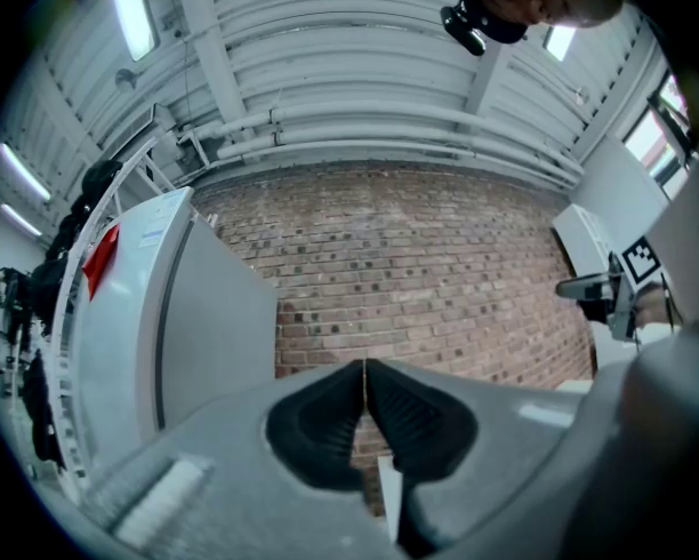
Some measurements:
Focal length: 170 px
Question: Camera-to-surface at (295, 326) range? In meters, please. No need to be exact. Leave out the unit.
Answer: 0.73

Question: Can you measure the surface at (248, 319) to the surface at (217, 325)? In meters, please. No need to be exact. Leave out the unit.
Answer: 0.14

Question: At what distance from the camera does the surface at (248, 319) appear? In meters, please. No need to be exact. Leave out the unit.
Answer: 0.47

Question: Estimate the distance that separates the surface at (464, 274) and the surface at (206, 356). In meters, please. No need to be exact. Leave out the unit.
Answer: 1.04

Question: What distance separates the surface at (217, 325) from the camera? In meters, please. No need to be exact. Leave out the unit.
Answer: 0.34

